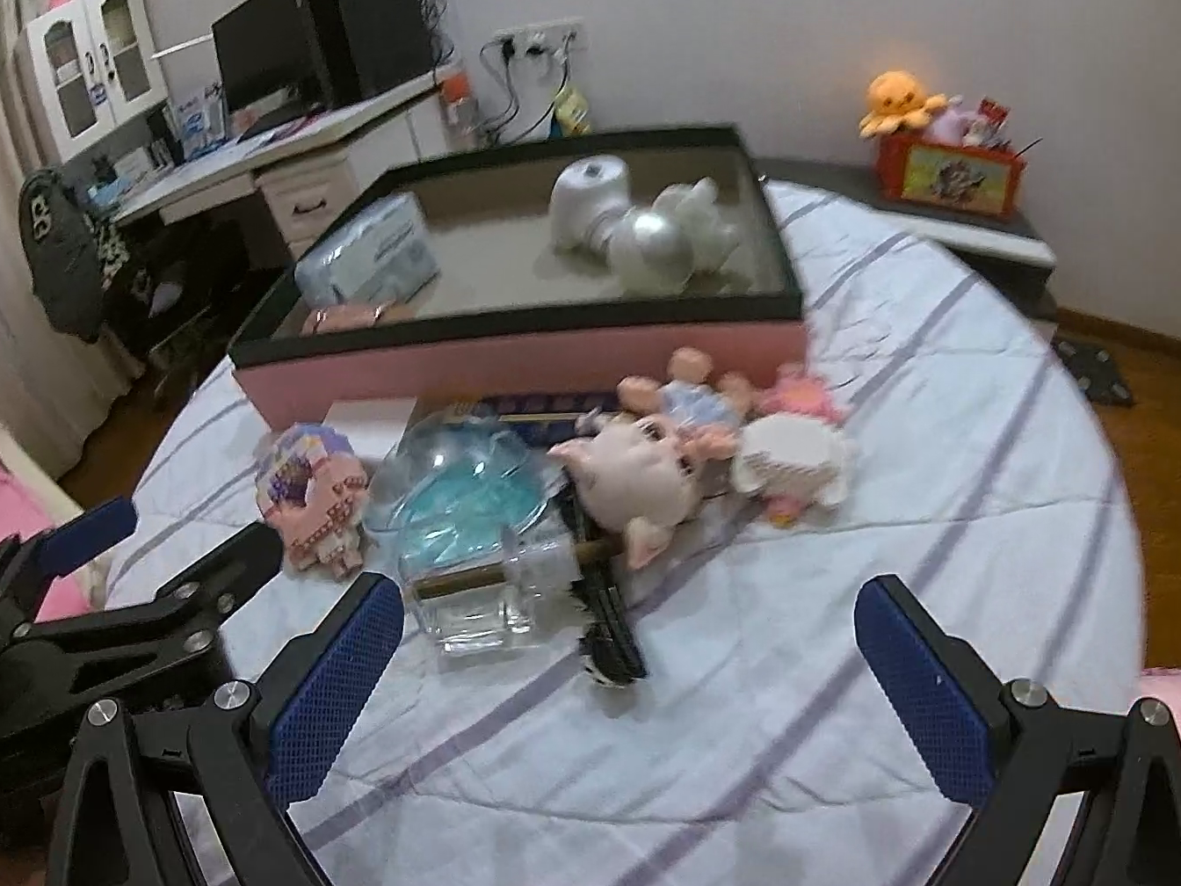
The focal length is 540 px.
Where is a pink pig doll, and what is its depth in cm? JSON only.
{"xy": [637, 481], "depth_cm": 16.5}
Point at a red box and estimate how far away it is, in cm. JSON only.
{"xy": [969, 178], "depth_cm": 92.4}
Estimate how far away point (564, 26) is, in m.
1.081
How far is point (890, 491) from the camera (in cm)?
19.2
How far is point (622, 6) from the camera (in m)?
1.016
